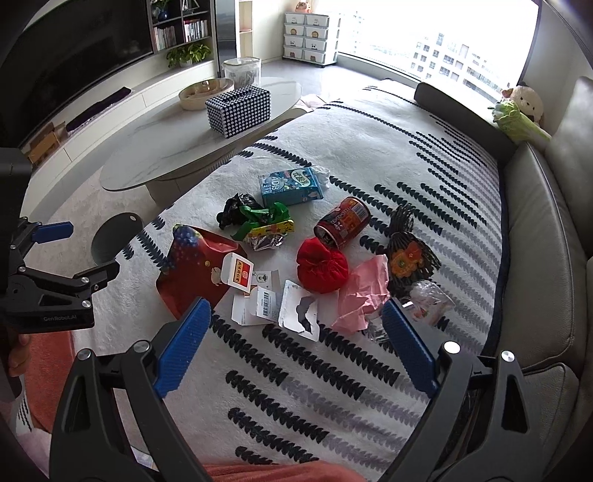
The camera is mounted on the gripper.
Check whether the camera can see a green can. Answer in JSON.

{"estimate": false}

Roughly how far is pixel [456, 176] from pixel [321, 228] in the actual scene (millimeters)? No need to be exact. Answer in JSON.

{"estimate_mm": 509}

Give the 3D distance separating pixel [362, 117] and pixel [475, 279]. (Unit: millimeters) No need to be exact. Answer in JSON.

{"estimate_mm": 601}

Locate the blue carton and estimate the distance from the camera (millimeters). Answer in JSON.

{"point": [291, 185], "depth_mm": 427}

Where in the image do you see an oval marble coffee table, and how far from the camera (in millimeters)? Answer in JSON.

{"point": [193, 145], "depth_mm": 619}

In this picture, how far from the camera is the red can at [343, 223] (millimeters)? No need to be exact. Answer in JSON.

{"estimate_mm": 368}

